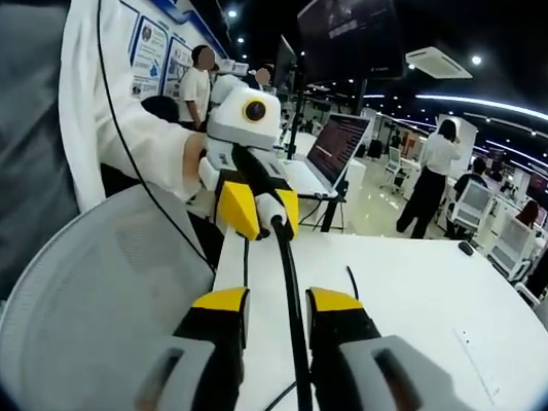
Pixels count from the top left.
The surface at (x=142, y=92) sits 1.6 meters from the camera.
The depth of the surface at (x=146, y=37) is 1.3 meters.
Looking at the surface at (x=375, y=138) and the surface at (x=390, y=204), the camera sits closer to the surface at (x=390, y=204).
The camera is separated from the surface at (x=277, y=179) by 0.2 meters.
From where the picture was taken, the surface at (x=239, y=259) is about 0.5 meters away.
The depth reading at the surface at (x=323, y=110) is 4.6 meters.
